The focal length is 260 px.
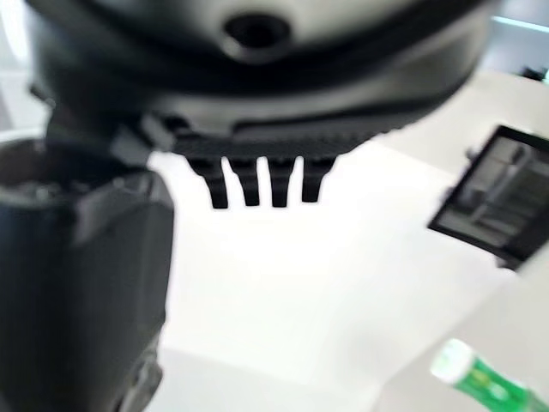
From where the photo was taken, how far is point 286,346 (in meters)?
0.647

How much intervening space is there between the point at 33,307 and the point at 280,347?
678 millimetres

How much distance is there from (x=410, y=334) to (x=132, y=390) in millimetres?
789

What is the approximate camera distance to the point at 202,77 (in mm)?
49

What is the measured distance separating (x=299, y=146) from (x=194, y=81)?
0.031m

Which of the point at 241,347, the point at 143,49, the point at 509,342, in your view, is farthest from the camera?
the point at 241,347

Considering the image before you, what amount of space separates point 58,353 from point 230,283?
0.692 m

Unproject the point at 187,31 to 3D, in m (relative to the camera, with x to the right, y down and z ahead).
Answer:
(-0.015, -0.032, 0.045)

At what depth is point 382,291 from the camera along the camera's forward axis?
749mm

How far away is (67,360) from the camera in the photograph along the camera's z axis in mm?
52

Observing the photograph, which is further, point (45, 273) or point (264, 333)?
point (264, 333)

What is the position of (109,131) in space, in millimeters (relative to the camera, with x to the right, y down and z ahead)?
(-34, -17, 54)

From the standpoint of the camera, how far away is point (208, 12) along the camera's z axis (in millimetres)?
47

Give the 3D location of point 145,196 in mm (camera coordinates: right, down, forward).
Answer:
(-30, -4, 61)

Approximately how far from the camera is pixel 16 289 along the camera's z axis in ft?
0.149

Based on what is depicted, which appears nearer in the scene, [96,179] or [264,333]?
[96,179]

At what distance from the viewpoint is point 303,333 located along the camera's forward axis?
66.6 centimetres

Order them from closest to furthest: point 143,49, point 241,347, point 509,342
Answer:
point 143,49 < point 509,342 < point 241,347

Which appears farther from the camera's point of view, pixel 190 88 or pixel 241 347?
pixel 241 347

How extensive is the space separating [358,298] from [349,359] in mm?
158

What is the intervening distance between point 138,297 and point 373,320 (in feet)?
2.470

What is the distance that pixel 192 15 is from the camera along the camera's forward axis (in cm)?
4.6

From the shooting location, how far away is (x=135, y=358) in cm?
6.9
